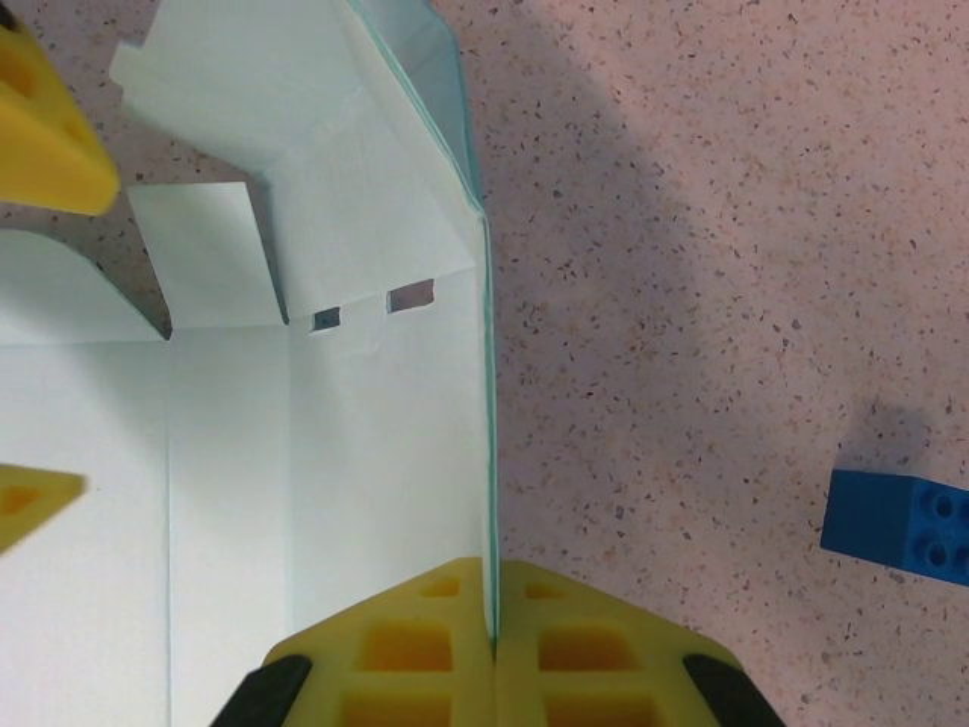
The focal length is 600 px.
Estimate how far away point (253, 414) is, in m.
0.187
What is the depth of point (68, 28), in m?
0.202
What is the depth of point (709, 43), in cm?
24.5
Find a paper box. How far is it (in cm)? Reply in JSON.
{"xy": [283, 458], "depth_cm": 18.6}
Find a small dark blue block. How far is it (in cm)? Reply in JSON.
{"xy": [897, 521], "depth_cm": 20.0}
